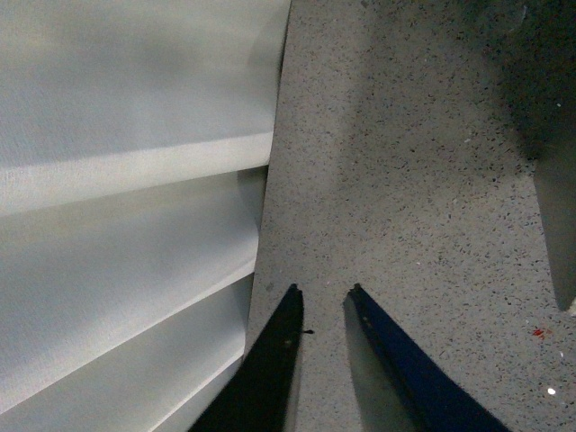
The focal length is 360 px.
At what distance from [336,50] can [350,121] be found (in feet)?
0.208

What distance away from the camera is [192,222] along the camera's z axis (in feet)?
1.177

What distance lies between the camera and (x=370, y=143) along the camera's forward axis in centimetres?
31.8

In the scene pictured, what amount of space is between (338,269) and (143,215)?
7.68 inches

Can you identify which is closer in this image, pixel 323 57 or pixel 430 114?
pixel 430 114

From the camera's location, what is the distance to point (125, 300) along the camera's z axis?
0.297 meters

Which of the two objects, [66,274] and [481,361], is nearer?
[66,274]

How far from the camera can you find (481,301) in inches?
11.49

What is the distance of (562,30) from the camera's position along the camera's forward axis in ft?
0.739

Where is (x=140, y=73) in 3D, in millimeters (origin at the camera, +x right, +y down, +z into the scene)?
(-107, -107, 259)

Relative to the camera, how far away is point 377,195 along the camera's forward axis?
0.325m

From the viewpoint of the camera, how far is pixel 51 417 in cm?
29.4

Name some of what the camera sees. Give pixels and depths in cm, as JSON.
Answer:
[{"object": "wall", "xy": [118, 180], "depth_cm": 25.0}]

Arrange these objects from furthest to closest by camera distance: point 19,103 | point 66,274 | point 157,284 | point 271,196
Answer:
point 271,196
point 157,284
point 66,274
point 19,103

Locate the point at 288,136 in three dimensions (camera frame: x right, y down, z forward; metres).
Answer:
(0.000, -0.087, 0.369)

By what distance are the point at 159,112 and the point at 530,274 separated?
0.993ft

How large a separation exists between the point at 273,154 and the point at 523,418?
0.328 meters

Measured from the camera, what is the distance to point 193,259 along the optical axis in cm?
35.6
